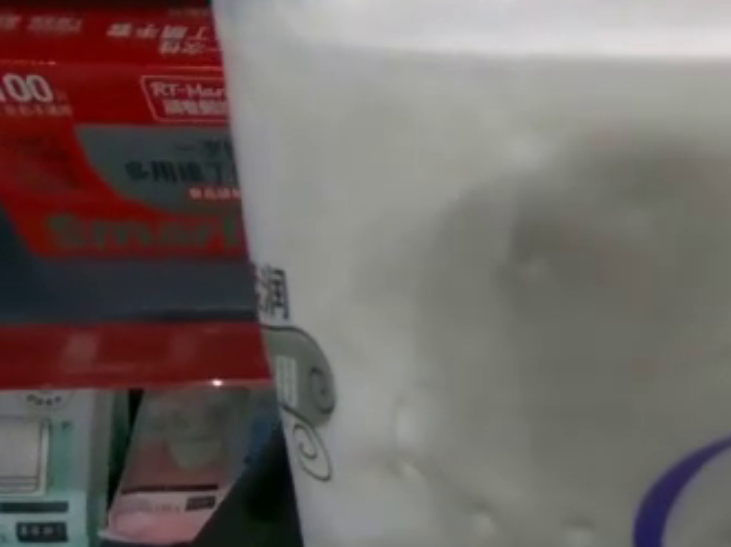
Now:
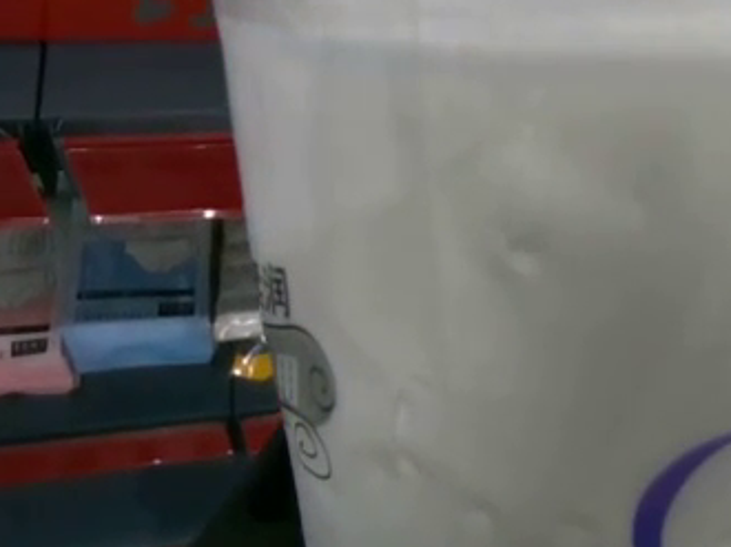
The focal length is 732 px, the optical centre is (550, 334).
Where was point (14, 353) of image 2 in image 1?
[188, 507]
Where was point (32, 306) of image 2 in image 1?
[208, 469]
